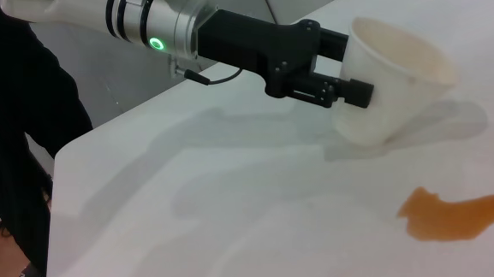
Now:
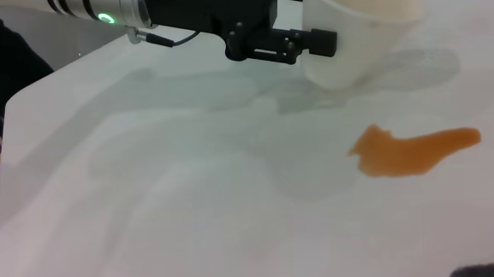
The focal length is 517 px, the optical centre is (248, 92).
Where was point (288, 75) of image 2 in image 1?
[332, 134]
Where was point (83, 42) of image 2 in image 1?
[121, 91]
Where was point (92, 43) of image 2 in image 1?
[129, 92]
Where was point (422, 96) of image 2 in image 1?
[467, 160]
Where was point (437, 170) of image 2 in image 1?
[486, 236]
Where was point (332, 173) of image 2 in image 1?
[380, 235]
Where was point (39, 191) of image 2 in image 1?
[91, 244]
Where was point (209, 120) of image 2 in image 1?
[255, 177]
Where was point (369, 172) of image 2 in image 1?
[418, 235]
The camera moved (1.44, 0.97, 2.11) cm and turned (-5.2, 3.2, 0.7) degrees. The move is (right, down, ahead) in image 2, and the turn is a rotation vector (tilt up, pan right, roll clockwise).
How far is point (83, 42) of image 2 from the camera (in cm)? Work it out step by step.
Same point in image 1: (121, 91)
Lens distortion: small
With the camera's turn undone = (121, 91) rotated by (5.2, -3.2, -0.7) degrees = (89, 45)
Disparity in x = 89 - 83 = 6 px, too small to triangulate
Depth by eye ≈ 205.4 cm
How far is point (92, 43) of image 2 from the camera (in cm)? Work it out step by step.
Same point in image 1: (129, 92)
Lens distortion: small
With the camera's turn undone = (129, 92) rotated by (5.2, -3.2, -0.7) degrees = (97, 46)
Disparity in x = 97 - 92 = 5 px, too small to triangulate
Depth by eye ≈ 206.5 cm
